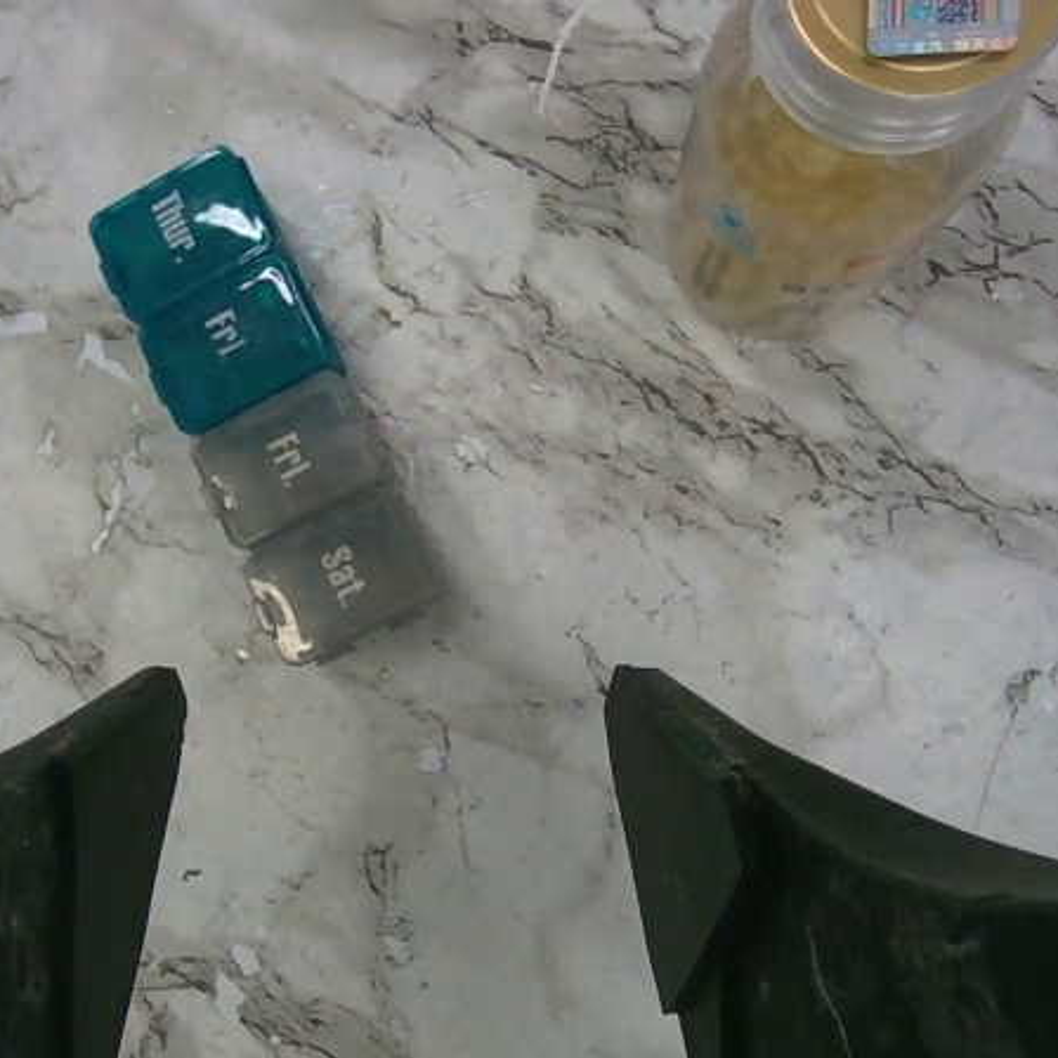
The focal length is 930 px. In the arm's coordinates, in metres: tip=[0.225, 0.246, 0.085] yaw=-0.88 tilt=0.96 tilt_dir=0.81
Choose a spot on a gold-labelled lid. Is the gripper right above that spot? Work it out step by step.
Gold-labelled lid: pixel (955, 72)
Where the gripper would land: (452, 669)
Error right in the image ~ 0.078 m
Error up in the image ~ 0.079 m
Image right, in the arm's axes = (cos(yaw), sin(yaw)) = (cos(-0.88), sin(-0.88)) = (0.637, -0.771)
Image up, in the arm's axes = (-sin(yaw), cos(yaw)) = (0.771, 0.637)
Move = error right * image right + error up * image up = 0.078 * (0.637, -0.771) + 0.079 * (0.771, 0.637) = (0.111, -0.010) m
Target = tip + move = (0.225, 0.246) + (0.111, -0.010) = (0.336, 0.236) m
Distance to move = sqrt(0.111**2 + (-0.010)**2) = 0.111 m
Lined up (within 0.02 m)? 0.111 >= 0.02, so no
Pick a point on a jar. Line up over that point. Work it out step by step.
Jar: pixel (834, 154)
Where the gripper would land: (452, 669)
Error right in the image ~ 0.068 m
Error up in the image ~ 0.077 m
Image right, in the arm's axes = (cos(yaw), sin(yaw)) = (cos(-0.88), sin(-0.88)) = (0.637, -0.771)
Image up, in the arm's axes = (-sin(yaw), cos(yaw)) = (0.771, 0.637)
Move = error right * image right + error up * image up = 0.068 * (0.637, -0.771) + 0.077 * (0.771, 0.637) = (0.103, -0.003) m
Target = tip + move = (0.225, 0.246) + (0.103, -0.003) = (0.328, 0.243) m
Distance to move = sqrt(0.103**2 + (-0.003)**2) = 0.103 m
Lined up already (within 0.02 m)? 0.103 >= 0.02, so no
